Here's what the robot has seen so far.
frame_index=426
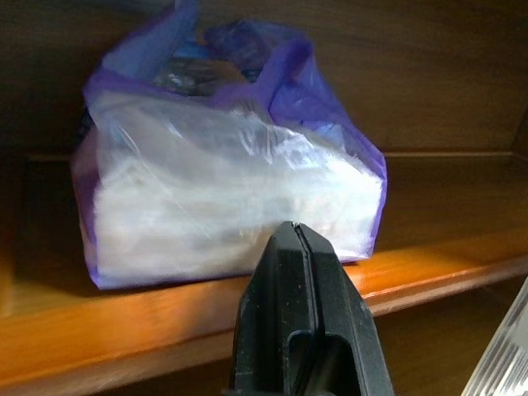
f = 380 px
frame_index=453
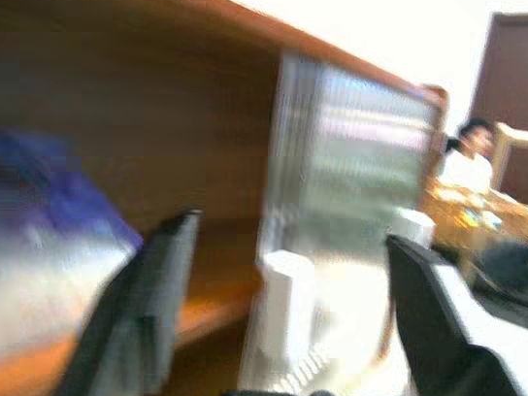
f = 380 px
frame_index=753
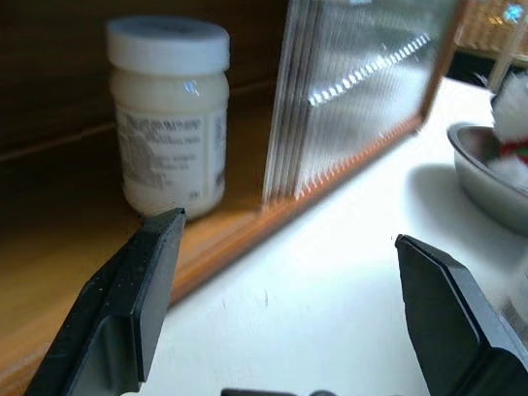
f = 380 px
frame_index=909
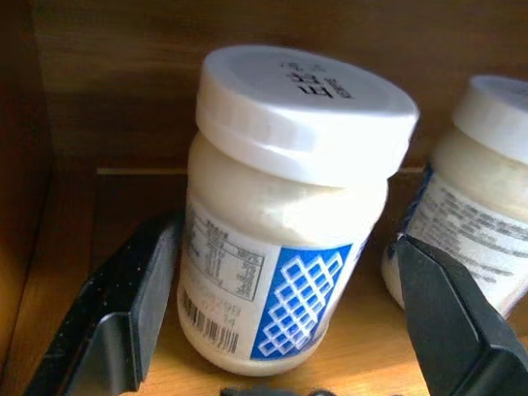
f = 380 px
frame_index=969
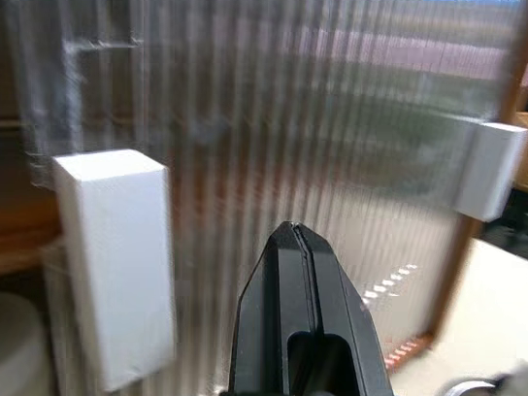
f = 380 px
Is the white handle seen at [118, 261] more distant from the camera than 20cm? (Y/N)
N
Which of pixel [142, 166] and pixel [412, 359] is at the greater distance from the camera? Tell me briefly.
Pixel [412, 359], it's more distant.
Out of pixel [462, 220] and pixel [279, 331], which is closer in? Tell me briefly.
Pixel [279, 331] is nearer.
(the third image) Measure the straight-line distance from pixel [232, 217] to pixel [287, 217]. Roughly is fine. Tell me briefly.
It's about 4cm.
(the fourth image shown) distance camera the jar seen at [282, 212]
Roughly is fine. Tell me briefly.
About 9cm from the camera.
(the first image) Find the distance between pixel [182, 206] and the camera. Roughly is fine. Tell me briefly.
Its depth is about 11cm.
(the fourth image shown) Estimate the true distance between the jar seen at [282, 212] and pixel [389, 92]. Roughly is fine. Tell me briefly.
Looks like 5cm.
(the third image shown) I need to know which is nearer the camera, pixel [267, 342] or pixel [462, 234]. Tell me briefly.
Pixel [267, 342] is the nearer one.
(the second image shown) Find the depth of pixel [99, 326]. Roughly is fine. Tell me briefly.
I'd say 7cm.
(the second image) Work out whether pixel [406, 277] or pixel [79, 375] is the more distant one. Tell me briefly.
I'd go with pixel [406, 277].
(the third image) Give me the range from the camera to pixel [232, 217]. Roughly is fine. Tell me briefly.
Estimated at 23cm.
